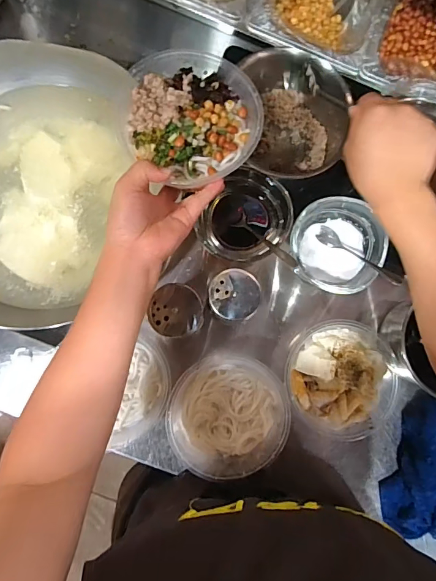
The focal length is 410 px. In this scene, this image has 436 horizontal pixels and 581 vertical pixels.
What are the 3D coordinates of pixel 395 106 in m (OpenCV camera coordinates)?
(0.148, -0.153, 0.325)

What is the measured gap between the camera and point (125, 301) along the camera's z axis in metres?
0.362

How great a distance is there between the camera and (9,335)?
0.571m

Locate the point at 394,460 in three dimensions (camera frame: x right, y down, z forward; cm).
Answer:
(24.4, 23.2, 55.6)

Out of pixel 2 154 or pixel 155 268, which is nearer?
pixel 155 268

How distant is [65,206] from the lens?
0.582m

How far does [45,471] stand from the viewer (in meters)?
0.327

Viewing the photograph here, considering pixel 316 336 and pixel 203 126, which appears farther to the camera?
pixel 316 336

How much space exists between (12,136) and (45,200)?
11.1cm

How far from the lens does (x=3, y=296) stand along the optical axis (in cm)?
57.1

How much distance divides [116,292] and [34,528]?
0.566 feet

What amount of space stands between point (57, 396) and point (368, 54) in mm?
511

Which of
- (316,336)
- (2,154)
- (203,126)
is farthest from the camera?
(2,154)

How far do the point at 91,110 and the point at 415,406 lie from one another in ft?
2.020

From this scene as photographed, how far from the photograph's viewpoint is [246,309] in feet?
1.561

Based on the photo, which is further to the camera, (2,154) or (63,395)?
(2,154)

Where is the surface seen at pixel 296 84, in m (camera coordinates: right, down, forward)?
(0.097, -0.253, 0.489)

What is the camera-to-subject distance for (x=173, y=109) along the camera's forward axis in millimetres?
407

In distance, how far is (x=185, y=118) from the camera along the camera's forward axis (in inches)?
16.24

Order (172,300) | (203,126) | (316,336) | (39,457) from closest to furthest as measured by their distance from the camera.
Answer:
(39,457) < (203,126) < (172,300) < (316,336)

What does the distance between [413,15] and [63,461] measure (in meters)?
0.648

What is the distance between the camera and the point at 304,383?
542mm

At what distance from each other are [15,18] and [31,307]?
46.7cm
